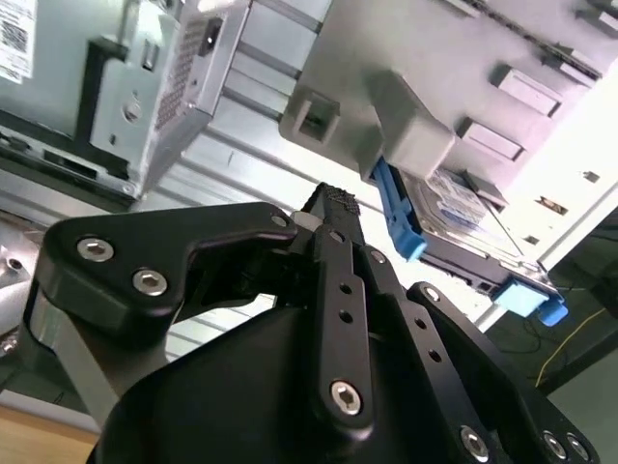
<question>How far does point (374, 351) lie from the point of view of this shot (inches)?</question>
<answer>3.5 in</answer>
<question>distance from camera to the disk at (463, 208) (inches)?</question>
<answer>10.9 in</answer>
<question>Estimate the distance that separates the disk at (463, 208) and point (529, 244). In inches, please.</question>
<answer>7.0 in</answer>
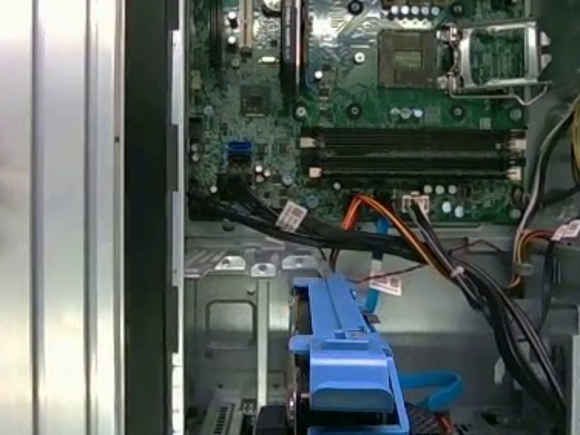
<question>How far does the disk at (347, 417) lie from the point of view of this shot (inches)?</question>
<answer>5.1 in</answer>
<question>distance from camera to point (91, 222) (inches)?</question>
<answer>18.1 in</answer>
<question>Estimate the distance that separates point (494, 354) and the disk at (347, 417). In inches, please.</question>
<answer>14.8 in</answer>
